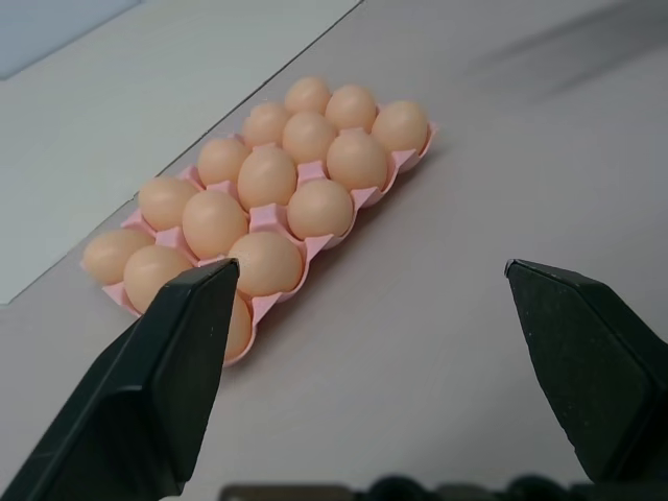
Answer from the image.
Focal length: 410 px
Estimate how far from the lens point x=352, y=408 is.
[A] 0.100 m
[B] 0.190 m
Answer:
B
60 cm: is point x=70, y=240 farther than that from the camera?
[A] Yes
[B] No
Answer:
B
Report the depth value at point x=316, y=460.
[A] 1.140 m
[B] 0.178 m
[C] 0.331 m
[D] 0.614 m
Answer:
B
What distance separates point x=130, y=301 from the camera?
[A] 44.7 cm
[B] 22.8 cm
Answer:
B
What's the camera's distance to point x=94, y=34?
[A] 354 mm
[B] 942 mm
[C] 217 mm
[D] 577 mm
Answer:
D
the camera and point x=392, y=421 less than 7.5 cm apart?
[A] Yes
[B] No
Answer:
B
